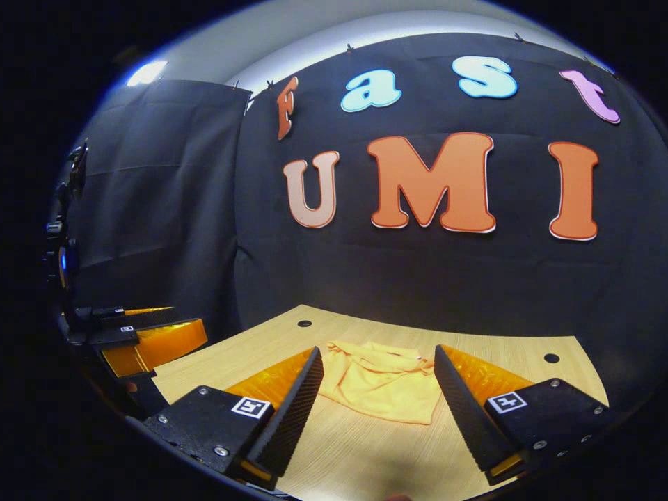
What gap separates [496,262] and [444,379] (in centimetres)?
47.7

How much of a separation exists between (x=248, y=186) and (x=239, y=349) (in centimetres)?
68.8

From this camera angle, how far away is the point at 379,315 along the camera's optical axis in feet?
2.254

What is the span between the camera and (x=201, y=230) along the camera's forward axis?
841mm

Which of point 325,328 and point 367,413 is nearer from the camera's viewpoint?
point 367,413

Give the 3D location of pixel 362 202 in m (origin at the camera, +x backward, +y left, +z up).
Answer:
(-0.628, -0.081, 0.160)

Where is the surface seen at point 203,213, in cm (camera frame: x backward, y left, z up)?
(-83.6, 57.3, 17.8)

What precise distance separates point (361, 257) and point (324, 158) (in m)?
0.381

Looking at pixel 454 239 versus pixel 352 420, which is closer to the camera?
pixel 352 420

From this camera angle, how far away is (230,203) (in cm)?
90.5

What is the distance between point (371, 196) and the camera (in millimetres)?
607

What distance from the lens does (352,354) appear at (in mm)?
510

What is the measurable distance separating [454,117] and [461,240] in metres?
0.369

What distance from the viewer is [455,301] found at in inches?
20.74

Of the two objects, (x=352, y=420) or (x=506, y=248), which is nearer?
(x=352, y=420)

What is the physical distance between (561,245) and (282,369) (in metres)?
0.612

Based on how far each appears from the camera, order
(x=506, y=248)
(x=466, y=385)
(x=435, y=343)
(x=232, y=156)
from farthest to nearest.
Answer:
(x=232, y=156) → (x=435, y=343) → (x=506, y=248) → (x=466, y=385)

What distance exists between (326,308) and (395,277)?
325 millimetres

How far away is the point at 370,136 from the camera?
0.563 meters

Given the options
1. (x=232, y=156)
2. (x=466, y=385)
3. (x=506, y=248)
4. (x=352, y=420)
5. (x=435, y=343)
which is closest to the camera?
(x=466, y=385)

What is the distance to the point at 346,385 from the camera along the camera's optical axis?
39.0cm

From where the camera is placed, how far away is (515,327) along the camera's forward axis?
1.395 feet

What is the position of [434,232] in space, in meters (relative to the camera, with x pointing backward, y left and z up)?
(-0.528, -0.256, 0.056)
